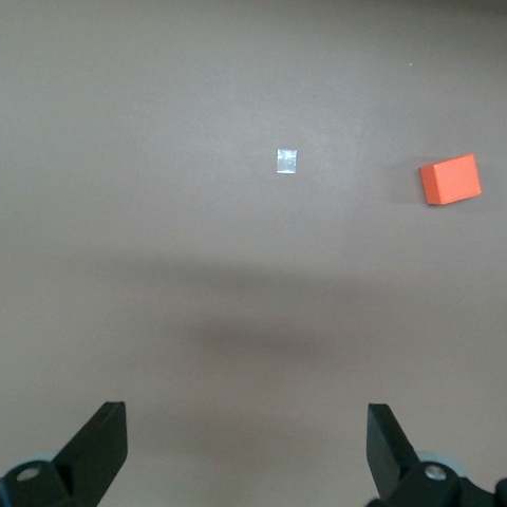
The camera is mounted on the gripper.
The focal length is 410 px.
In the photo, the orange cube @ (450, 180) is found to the right of the gripper.
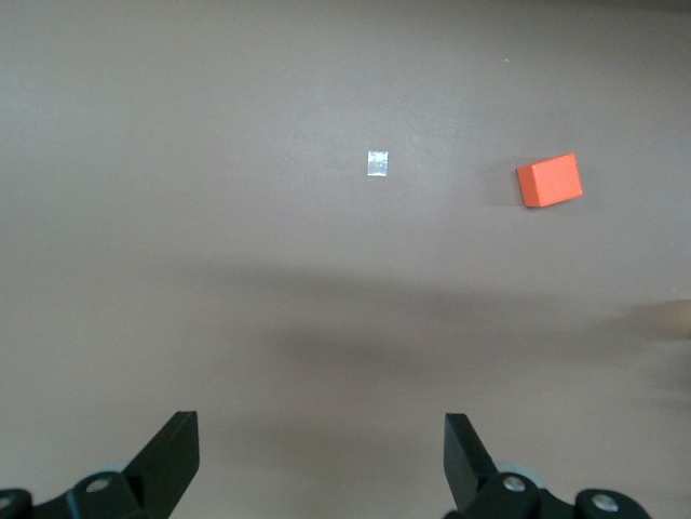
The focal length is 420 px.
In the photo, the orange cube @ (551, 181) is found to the right of the gripper.
